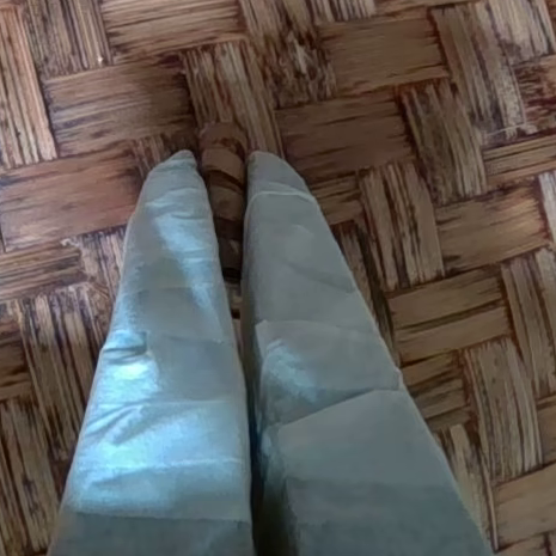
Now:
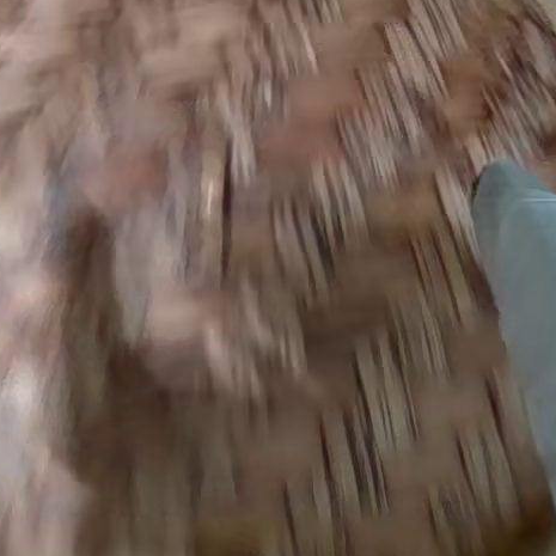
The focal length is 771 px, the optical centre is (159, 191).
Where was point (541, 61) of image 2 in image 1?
out of view
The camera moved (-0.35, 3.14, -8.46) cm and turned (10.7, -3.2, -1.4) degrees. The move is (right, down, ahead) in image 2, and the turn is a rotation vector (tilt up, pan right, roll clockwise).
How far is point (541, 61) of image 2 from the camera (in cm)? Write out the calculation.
Same point in image 1: out of view, so can't triangulate
Depth by eye: about 24.2 cm
